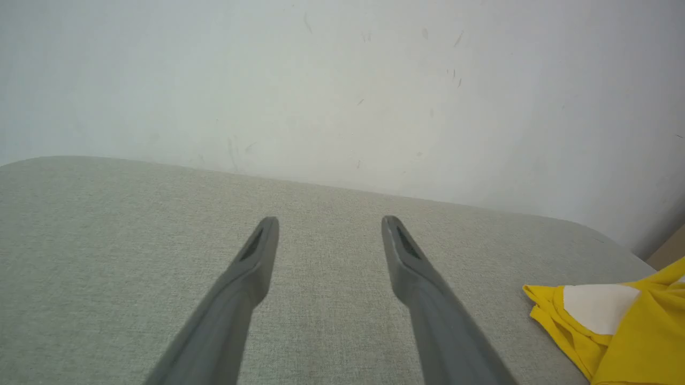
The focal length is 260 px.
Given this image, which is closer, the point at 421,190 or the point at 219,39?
the point at 219,39

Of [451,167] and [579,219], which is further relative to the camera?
[579,219]

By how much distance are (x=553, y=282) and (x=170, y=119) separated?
66.0cm

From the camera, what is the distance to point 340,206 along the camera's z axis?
1.212ft

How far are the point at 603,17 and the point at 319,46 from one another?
0.558m

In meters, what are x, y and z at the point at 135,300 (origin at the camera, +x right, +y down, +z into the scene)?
(-0.151, 0.084, 0.188)

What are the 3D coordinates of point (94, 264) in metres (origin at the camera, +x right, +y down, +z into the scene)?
(-0.203, 0.065, 0.209)

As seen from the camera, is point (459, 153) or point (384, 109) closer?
point (384, 109)

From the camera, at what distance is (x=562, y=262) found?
1.133 ft

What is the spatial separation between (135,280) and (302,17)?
17.15 inches

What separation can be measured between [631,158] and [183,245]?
1011mm

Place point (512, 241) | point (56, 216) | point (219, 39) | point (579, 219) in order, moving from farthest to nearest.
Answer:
point (579, 219) > point (219, 39) > point (512, 241) > point (56, 216)

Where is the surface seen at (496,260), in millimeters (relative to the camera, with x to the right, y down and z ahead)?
(192, 92, 319)

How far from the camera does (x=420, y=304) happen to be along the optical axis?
6.7cm

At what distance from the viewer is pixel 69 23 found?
40.3cm

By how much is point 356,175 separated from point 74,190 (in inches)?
18.13

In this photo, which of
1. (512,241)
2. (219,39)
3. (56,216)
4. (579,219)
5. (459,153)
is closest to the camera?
(56,216)

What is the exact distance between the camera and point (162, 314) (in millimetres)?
183

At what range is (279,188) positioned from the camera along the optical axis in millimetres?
391

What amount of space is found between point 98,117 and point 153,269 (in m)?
0.455

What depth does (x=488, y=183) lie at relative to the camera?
0.642m

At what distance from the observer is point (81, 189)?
0.298m

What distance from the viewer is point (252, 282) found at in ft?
0.241
